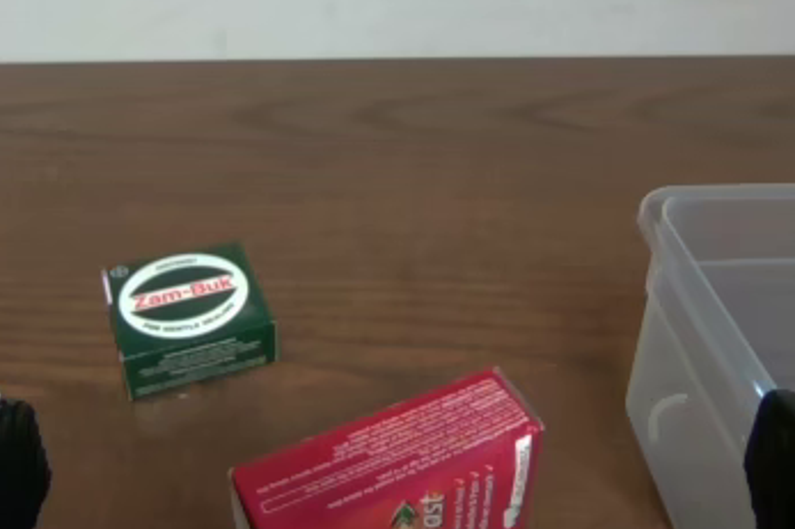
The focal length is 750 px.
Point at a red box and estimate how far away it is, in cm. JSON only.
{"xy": [390, 502], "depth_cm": 19.5}
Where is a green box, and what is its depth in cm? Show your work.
Position in the image: (193, 321)
Opposite edges: (116, 335), (263, 299)
Apparent size = sqrt((263 - 116)^2 + (335 - 299)^2) = 151 px
Actual size ≈ 6.2 cm
Distance = focal length * actual size / apparent size = 750 * 6.2 / 151 = 30.8 cm
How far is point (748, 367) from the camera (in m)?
0.201
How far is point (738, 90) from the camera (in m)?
0.587
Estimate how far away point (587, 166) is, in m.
0.480
